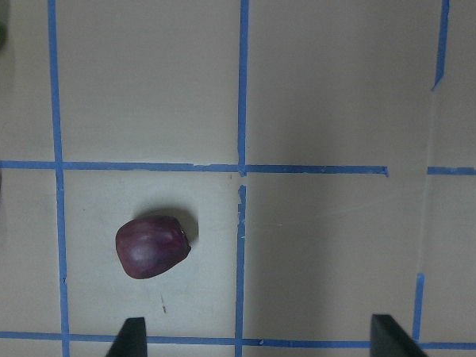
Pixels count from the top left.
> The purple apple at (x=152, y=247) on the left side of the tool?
Yes
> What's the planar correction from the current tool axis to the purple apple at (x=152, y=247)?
Left 10.2 cm, then down 3.8 cm
